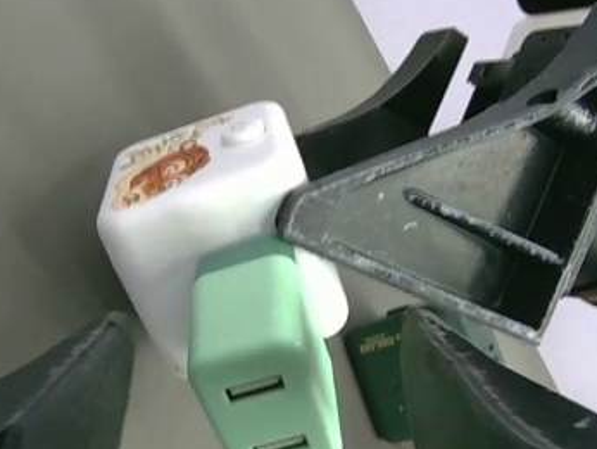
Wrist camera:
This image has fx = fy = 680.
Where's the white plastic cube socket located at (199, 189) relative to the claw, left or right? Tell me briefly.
Pretty sure it's left.

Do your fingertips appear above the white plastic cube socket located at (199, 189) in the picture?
No.

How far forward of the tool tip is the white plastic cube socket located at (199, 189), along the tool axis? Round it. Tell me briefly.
About 4 cm.

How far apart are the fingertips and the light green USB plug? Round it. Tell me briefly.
My estimate: 1 cm.

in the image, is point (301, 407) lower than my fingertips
Yes.

